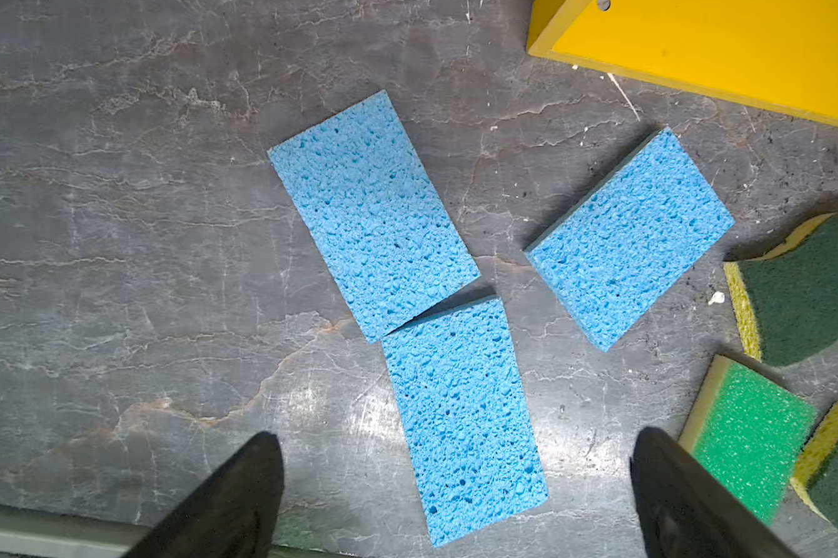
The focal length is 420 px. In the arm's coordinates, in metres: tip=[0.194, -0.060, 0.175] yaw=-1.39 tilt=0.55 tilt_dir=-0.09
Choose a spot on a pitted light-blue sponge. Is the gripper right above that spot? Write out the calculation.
Pitted light-blue sponge: at (449, 356)
Going straight down, the gripper lands at: (418, 331)
Offset right in the image ≈ 0.018 m
Offset up in the image ≈ -0.016 m
Image right, in the arm's axes = (cos(yaw), sin(yaw)) = (cos(-1.39), sin(-1.39)) = (0.180, -0.984)
Image up, in the arm's axes = (-sin(yaw), cos(yaw)) = (0.984, 0.180)
Move = offset right * image right + offset up * image up = 0.018 * (0.180, -0.984) + (-0.016) * (0.984, 0.180) = (-0.013, -0.021) m
New position = tip + move = (0.194, -0.060) + (-0.013, -0.021) = (0.181, -0.081) m
Distance to move = sqrt((-0.013)^2 + (-0.021)^2) = 0.025 m
Lined up (within 0.02 m)? 0.025 >= 0.02, so no
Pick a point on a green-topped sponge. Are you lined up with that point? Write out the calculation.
Green-topped sponge: at (825, 280)
Going straight down, the gripper lands at: (418, 331)
Offset right in the image ≈ 0.265 m
Offset up in the image ≈ 0.023 m
Image right, in the arm's axes = (cos(yaw), sin(yaw)) = (cos(-1.39), sin(-1.39)) = (0.180, -0.984)
Image up, in the arm's axes = (-sin(yaw), cos(yaw)) = (0.984, 0.180)
Move = offset right * image right + offset up * image up = 0.265 * (0.180, -0.984) + 0.023 * (0.984, 0.180) = (0.070, -0.257) m
New position = tip + move = (0.194, -0.060) + (0.070, -0.257) = (0.264, -0.317) m
Distance to move = sqrt(0.070^2 + (-0.257)^2) = 0.266 m
Lined up (within 0.02 m)? 0.266 >= 0.02, so no
